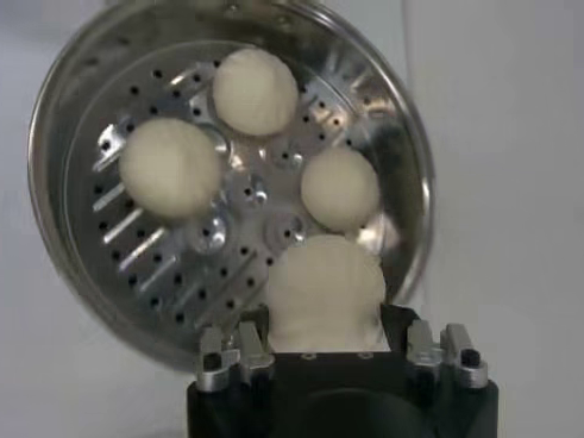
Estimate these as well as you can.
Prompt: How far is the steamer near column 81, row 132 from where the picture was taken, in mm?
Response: Roughly 309 mm from the viewpoint.

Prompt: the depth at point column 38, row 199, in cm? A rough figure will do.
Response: Estimated at 23 cm.

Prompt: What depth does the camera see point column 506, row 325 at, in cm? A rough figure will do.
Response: 47 cm or so.

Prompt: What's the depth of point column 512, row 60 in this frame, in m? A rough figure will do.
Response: About 0.54 m.

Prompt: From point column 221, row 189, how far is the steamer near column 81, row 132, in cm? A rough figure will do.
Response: Just about 12 cm.

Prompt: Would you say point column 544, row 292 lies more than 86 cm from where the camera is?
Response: No.

